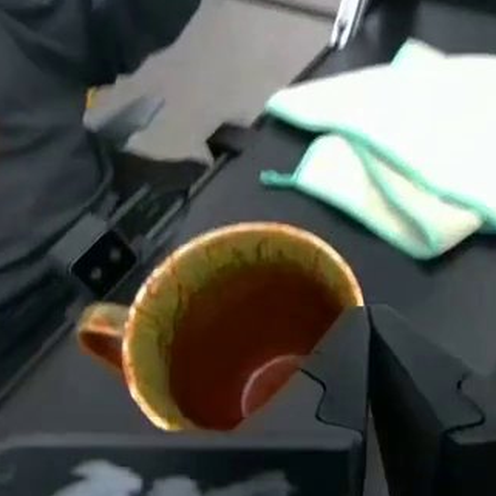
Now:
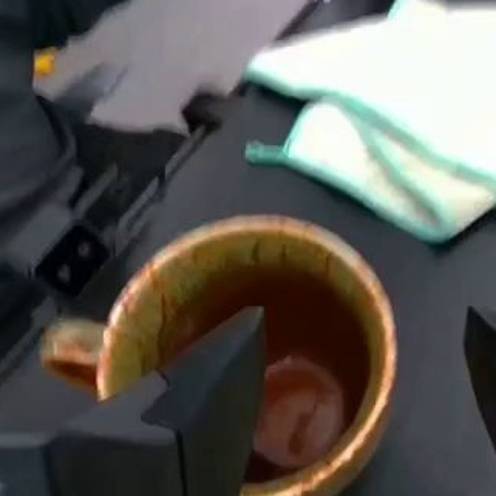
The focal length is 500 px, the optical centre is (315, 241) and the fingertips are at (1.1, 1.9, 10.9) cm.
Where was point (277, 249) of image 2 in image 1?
[275, 247]
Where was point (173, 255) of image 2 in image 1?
[191, 247]
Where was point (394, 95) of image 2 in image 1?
[394, 130]
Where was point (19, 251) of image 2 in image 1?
[58, 256]
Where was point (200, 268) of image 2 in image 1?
[211, 260]
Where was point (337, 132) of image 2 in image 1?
[342, 161]
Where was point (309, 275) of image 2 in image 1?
[302, 272]
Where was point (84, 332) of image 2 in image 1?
[112, 312]
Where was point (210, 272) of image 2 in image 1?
[220, 265]
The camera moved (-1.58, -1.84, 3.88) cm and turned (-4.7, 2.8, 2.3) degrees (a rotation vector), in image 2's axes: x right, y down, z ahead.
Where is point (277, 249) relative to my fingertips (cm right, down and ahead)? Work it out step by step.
Same point in image 1: (275, 247)
Lens distortion: small
Corrected for the turn = (275, 247) rotated by (4.7, -2.8, -2.3) degrees = (250, 208)
Parallax in y = 208 - 249 = -41 px
Pixels from centre = 208 - 241 = -33 px
Depth = (focal length × move down - pixels from centre × move ahead) / parallax = (500 × (-1.84) - (-33) × 3.88) / (-41) = (-920 - (-128.04)) / (-41) = -791.96 / (-41) = 19.3 cm
Right of the camera = (x - centre x) × depth / focal length = (277 - 315) × 19.3 / 500 = -1.5 cm
Down from the camera = (y - centre y) × depth / focal length = (249 - 241) × 19.3 / 500 = 0.3 cm
Offset = (right, down, depth) - fingertips = (-1.5, 0.3, 19.3) - (1.1, 1.9, 10.9) = (-2.6, -1.6, 8.4) cm
Between the fingers? no
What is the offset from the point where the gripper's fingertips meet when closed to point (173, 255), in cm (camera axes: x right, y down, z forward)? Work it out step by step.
Same point in image 1: (191, 247)
Lens distortion: small
Corrected for the turn = (191, 247) rotated by (4.7, -2.8, -2.3) degrees = (164, 211)
Parallax in y = 211 - 255 = -44 px
Pixels from centre = 211 - 241 = -30 px
Depth = (focal length × move down - pixels from centre × move ahead) / parallax = (500 × (-1.84) - (-30) × 3.88) / (-44) = (-920 - (-116.4)) / (-44) = -803.6 / (-44) = 18.3 cm
Right of the camera = (x - centre x) × depth / focal length = (173 - 315) × 18.3 / 500 = -5.2 cm
Down from the camera = (y - centre y) × depth / focal length = (255 - 241) × 18.3 / 500 = 0.5 cm
Offset = (right, down, depth) - fingertips = (-5.2, 0.5, 18.3) - (1.1, 1.9, 10.9) = (-6.3, -1.4, 7.4) cm
Between the fingers? no
